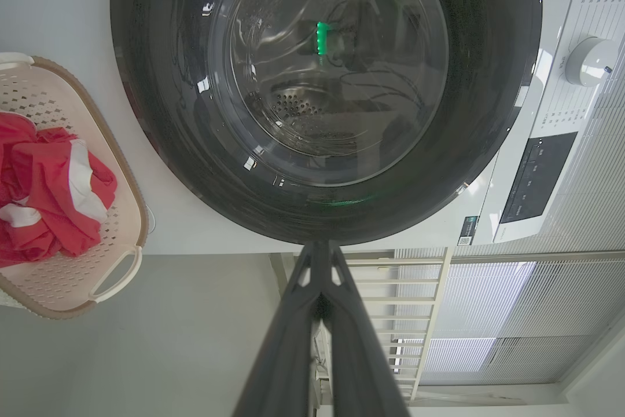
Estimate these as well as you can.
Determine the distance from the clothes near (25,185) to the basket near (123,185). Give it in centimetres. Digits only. 14
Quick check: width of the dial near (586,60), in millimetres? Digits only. 55
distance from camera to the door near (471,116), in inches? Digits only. 14
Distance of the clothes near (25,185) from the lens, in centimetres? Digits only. 33
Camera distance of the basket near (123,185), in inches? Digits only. 18
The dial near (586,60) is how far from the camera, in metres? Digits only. 0.33
